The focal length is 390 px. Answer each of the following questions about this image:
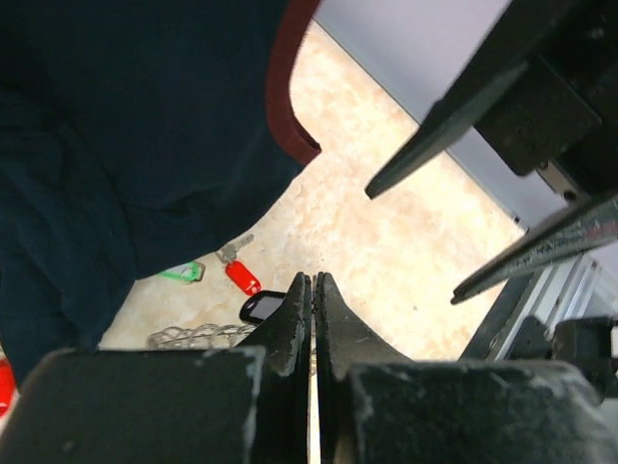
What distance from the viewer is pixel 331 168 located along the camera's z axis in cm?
57.4

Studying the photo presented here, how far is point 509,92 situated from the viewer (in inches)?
6.95

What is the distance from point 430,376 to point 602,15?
7.09 inches

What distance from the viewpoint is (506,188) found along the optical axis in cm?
71.9

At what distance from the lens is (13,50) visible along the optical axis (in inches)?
10.71

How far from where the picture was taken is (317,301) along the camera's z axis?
0.114 m

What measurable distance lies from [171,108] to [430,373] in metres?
0.275

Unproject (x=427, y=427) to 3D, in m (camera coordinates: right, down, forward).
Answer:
(0.009, 0.015, 0.030)

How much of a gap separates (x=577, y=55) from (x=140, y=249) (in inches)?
13.78

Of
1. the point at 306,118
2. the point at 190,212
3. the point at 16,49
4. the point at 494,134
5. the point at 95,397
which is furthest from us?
the point at 306,118

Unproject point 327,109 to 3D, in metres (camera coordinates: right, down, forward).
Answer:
(0.029, -0.196, 0.627)

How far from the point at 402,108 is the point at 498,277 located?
1.967 feet

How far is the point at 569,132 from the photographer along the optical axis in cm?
16.5

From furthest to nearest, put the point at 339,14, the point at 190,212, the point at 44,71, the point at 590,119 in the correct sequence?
the point at 339,14
the point at 190,212
the point at 44,71
the point at 590,119

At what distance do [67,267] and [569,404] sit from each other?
1.131ft

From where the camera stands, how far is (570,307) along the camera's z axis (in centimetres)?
62.1

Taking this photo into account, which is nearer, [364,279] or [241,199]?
[241,199]

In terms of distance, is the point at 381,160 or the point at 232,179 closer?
the point at 232,179

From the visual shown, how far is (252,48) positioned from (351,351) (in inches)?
7.45

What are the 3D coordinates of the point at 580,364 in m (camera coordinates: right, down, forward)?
(0.290, 0.141, 0.410)

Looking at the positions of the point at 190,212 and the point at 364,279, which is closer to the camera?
the point at 190,212

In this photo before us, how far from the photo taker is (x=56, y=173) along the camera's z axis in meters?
0.326

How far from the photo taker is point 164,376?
3.3 centimetres
